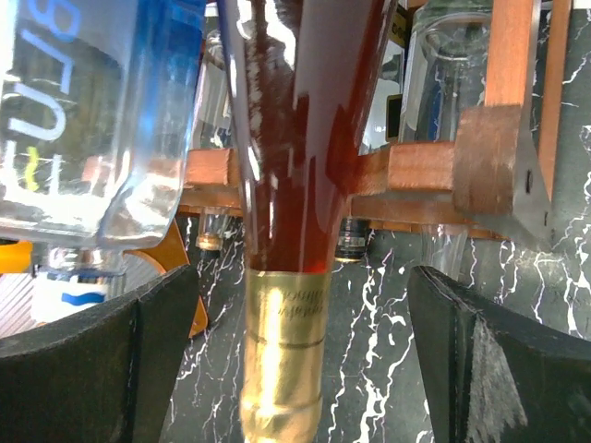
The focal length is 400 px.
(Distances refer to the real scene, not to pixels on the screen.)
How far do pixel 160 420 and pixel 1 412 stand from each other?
0.213 feet

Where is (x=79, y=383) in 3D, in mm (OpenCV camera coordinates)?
(-41, 31, 78)

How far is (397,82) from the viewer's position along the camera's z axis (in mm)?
349

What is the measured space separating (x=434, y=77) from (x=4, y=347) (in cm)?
36.0

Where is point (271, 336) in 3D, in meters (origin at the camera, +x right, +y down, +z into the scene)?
(-0.008, 0.038, 0.133)

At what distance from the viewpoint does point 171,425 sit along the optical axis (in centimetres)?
55.4

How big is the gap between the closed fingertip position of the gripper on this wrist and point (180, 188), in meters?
0.074

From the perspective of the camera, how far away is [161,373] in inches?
4.61

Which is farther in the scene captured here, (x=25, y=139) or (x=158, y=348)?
(x=25, y=139)

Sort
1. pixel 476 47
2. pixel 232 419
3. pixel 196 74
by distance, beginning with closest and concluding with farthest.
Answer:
pixel 196 74, pixel 476 47, pixel 232 419

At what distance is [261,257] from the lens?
134mm

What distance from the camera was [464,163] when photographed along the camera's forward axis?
0.335 feet

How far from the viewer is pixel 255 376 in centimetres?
13.7

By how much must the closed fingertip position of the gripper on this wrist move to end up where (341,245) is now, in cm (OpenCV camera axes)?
(4.0, 0.4, 22.5)

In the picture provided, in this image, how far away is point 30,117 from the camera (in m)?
0.162

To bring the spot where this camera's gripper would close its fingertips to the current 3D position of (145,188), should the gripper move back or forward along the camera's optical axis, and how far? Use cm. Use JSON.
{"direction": "forward", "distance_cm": 2.2}

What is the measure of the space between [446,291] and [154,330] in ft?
0.269

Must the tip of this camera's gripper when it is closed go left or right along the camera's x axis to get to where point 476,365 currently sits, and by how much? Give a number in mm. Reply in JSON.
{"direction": "right", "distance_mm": 36}

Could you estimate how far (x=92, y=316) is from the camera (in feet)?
0.319

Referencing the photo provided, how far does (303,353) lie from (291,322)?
0.011 metres

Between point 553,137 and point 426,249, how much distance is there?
14.3 cm

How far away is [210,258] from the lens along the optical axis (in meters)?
0.541

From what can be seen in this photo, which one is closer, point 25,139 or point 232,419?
point 25,139

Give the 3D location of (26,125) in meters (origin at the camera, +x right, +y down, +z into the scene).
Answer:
(-0.104, -0.037, 0.162)

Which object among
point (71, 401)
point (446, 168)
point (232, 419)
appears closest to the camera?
point (71, 401)

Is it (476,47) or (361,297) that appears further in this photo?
(361,297)

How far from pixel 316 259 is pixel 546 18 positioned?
30.2 centimetres
